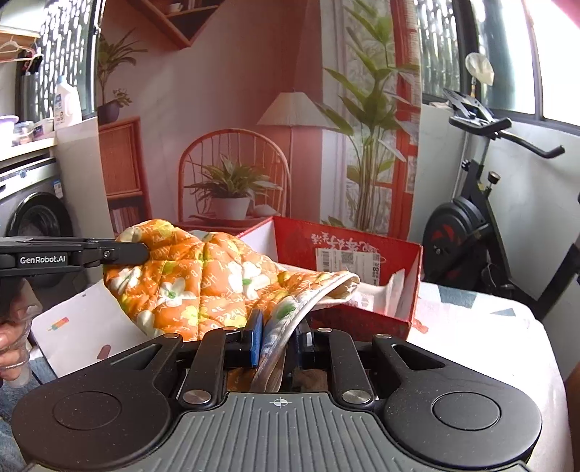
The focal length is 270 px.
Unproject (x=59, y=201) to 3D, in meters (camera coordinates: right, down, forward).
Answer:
(-1.178, -0.283, 1.093)

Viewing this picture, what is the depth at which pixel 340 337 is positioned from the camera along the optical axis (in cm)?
9.4

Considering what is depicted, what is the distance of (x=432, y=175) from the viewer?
1.238 metres

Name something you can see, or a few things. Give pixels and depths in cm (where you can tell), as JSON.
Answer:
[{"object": "open red strawberry box", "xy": [297, 236], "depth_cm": 55.4}, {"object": "exercise bike", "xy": [471, 232], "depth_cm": 88.3}, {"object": "washing machine", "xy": [33, 218]}]

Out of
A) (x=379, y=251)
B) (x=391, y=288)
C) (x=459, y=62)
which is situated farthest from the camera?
(x=459, y=62)

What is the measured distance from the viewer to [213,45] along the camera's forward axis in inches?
28.16

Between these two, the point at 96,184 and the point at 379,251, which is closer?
the point at 379,251

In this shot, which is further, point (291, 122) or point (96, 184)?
point (96, 184)

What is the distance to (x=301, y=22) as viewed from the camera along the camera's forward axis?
683 millimetres

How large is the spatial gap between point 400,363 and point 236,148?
3.069 feet

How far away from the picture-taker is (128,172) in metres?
0.899

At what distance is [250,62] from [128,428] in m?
0.992

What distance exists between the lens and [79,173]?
115.4 cm

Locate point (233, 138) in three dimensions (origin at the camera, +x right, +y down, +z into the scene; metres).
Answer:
(-0.153, -0.402, 0.877)

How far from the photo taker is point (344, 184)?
37.74 inches

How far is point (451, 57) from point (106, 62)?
192.4 cm

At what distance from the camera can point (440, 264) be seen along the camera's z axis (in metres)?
1.121

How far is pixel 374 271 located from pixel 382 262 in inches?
1.03
